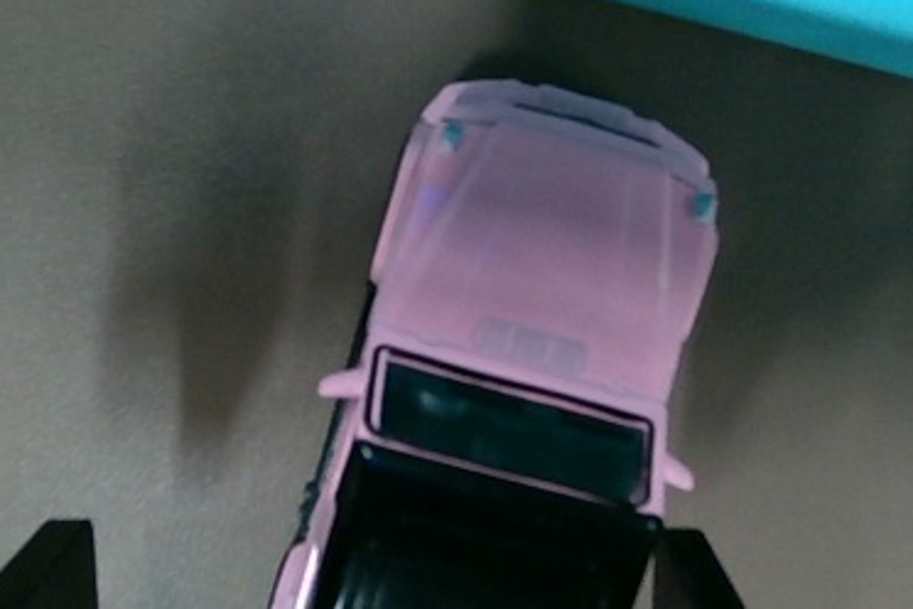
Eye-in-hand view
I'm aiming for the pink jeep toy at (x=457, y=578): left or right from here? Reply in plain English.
Relative to the end effector, the pink jeep toy at (x=457, y=578) falls on the right.
